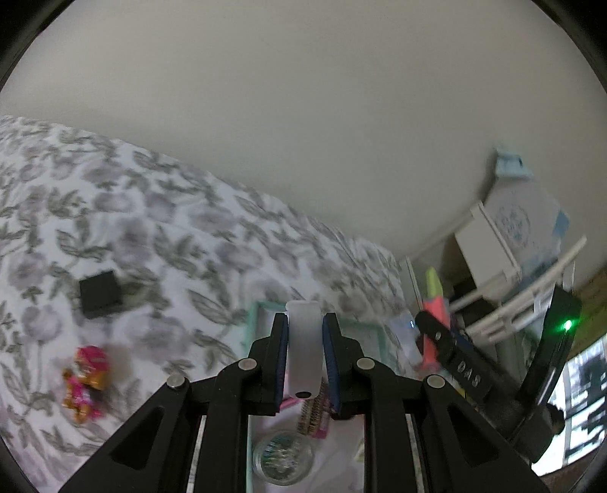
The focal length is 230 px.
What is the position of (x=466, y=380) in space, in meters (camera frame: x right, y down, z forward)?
(0.107, 0.078, 0.110)

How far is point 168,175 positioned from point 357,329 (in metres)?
0.406

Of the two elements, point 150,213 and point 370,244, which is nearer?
point 150,213

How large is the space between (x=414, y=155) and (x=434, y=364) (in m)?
0.390

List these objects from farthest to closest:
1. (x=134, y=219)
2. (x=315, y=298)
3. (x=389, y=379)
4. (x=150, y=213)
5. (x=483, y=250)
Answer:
(x=483, y=250), (x=315, y=298), (x=150, y=213), (x=134, y=219), (x=389, y=379)

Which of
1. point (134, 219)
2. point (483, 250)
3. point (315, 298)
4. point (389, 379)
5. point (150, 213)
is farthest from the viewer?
point (483, 250)

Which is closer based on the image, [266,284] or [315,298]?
[266,284]

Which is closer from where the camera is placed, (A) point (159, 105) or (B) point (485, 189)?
(A) point (159, 105)

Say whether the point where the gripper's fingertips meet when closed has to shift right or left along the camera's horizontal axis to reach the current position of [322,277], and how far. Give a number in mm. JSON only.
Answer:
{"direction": "right", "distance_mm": 34}

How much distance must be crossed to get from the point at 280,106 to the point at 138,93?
0.859 feet

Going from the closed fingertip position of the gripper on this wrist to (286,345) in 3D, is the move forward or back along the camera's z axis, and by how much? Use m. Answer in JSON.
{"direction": "back", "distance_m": 0.030}

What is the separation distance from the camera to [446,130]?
0.344 meters

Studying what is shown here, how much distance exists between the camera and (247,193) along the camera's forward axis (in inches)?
15.94

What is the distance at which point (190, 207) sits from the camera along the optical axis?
320mm

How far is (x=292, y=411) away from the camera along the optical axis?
0.805ft

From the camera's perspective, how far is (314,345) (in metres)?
0.113

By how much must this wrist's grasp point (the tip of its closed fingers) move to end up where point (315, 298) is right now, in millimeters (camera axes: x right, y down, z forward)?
(20, 25, 237)

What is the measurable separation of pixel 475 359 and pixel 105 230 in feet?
1.306

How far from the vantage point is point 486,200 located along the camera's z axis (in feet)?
1.441

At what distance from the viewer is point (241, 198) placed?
0.389 metres

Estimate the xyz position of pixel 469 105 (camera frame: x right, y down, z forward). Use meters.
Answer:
(0.328, -0.306, 0.291)

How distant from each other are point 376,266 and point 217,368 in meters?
0.408

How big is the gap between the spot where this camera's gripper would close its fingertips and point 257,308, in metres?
0.162

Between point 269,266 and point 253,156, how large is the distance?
8.04 inches

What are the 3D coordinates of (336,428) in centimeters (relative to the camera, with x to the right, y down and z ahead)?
(4.7, 23.1, 25.8)

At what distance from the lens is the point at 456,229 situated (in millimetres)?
523

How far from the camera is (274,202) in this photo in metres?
0.432
